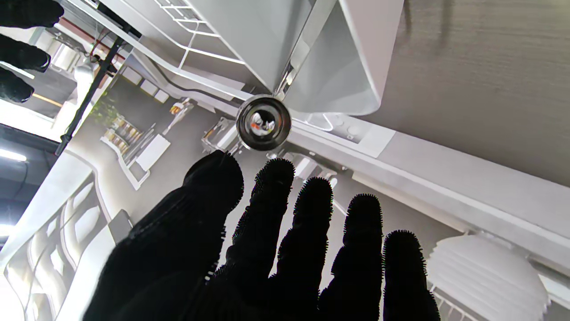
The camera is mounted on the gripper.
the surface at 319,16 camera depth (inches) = 5
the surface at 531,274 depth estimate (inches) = 10
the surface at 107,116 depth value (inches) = 34
